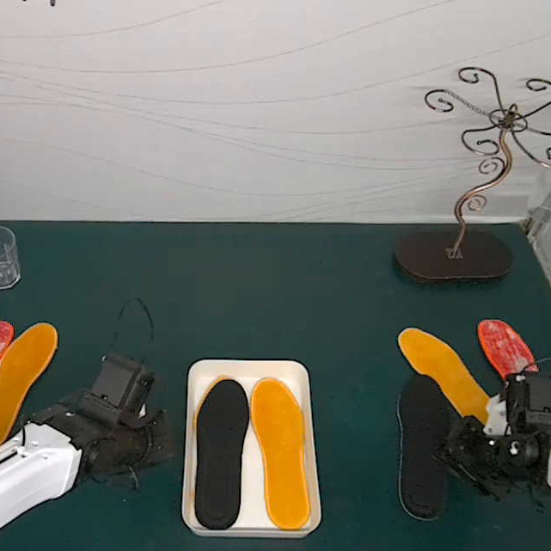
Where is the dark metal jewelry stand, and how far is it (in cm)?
(441, 255), 119.3 cm
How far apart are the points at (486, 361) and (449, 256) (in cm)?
22.7
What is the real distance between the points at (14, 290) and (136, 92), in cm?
41.6
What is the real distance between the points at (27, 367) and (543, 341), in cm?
87.4
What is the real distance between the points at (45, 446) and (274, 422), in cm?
45.0
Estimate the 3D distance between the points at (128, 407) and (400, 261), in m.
0.670
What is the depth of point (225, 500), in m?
0.880
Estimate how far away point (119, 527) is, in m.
0.881
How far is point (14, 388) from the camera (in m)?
1.010
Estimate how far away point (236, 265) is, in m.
1.172
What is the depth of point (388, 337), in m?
1.085
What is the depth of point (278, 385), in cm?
101.2
